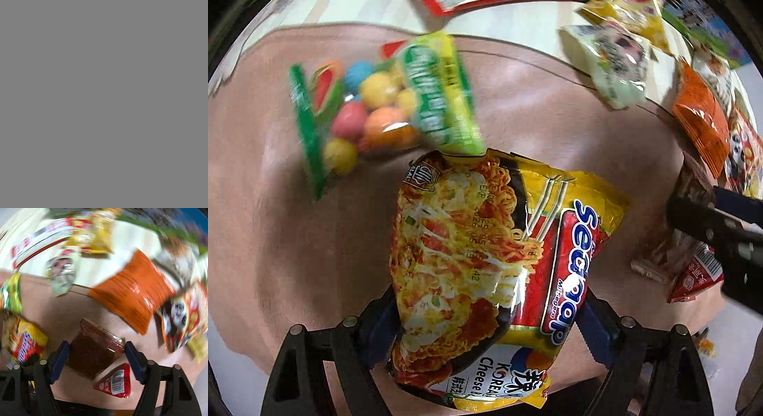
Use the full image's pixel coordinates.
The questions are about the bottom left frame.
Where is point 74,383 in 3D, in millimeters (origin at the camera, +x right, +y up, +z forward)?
(-41, -104, 112)

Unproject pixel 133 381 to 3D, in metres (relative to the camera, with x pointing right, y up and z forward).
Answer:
(0.047, -0.102, 0.117)

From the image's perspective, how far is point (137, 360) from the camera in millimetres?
71

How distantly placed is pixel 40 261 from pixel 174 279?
21.5 centimetres

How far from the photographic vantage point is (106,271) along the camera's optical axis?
12.0cm

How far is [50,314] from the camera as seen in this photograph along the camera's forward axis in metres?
0.122

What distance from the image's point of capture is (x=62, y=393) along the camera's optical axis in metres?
0.110

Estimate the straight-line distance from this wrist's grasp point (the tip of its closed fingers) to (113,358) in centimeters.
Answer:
3.4

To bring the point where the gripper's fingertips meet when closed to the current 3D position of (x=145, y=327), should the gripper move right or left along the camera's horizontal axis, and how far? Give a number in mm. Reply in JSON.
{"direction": "right", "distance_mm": 58}

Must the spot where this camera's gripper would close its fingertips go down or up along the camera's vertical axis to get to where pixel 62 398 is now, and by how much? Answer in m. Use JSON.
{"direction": "down", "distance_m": 0.107}

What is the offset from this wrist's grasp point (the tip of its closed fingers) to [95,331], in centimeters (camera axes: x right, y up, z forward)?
(0.0, 2.2, -2.7)

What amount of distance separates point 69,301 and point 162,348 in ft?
0.479

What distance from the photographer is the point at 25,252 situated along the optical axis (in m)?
0.115

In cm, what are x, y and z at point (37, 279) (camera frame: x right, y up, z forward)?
(-9.9, 5.2, 12.0)

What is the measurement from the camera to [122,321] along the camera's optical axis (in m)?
0.122

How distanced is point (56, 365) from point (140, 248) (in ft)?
0.595

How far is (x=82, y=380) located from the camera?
0.369 feet

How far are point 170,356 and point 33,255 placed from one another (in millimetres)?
281

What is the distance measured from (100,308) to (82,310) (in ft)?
0.078

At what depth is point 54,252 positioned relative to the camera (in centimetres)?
11.8

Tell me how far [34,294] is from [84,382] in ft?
0.491

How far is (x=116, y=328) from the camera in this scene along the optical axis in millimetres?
123
